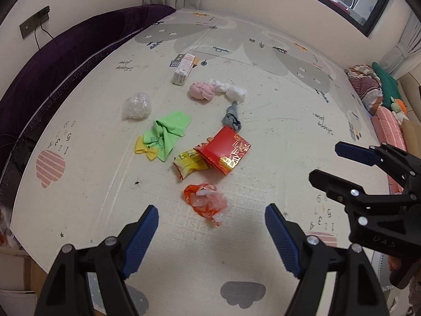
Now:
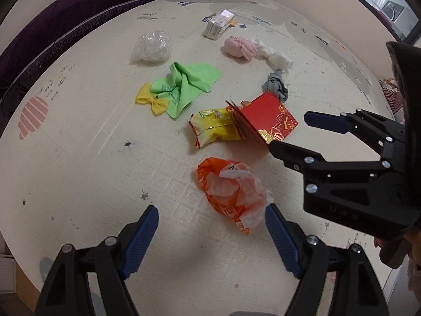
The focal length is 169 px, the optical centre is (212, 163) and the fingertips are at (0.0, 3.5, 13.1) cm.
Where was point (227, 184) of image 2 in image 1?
[202, 199]
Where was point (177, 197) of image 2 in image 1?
[174, 211]
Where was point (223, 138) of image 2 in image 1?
[197, 169]
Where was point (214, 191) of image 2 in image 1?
[196, 204]
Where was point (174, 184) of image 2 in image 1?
[171, 203]
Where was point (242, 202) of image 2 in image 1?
[212, 207]
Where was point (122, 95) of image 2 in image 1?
[123, 147]
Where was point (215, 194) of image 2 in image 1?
[196, 205]
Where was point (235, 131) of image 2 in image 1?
[203, 163]
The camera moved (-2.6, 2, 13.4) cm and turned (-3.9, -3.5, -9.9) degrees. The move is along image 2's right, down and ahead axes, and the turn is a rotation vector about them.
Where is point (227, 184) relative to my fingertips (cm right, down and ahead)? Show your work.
In image 1: (202, 199)
Lens distortion: too large to triangulate
Estimated depth ≈ 18.6 cm
Right of the camera = (x - centre x) * depth / focal length = (227 - 212) * 18.6 / 169 = 1.7 cm
Down from the camera = (y - centre y) * depth / focal length = (184 - 163) * 18.6 / 169 = 2.3 cm
Offset = (right, down, depth) - fingertips = (1.7, 2.3, 18.6) - (0.0, 3.5, 13.1) = (1.7, -1.2, 5.5) cm
Between the fingers? no
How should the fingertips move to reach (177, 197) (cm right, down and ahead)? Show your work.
In image 1: (174, 211)
Lens distortion: small
Without the rotation = (174, 211) rotated by (3.9, 3.5, 9.9) degrees = (179, 192)
Shift in y = 192 - 197 = -5 px, too small to triangulate
Estimated depth ≈ 21.2 cm
Right of the camera ≈ -4.5 cm
Down from the camera ≈ 4.4 cm
Offset = (right, down, depth) - fingertips = (-4.5, 4.4, 21.2) - (0.0, 3.5, 13.1) = (-4.5, 0.9, 8.1) cm
Between the fingers? no
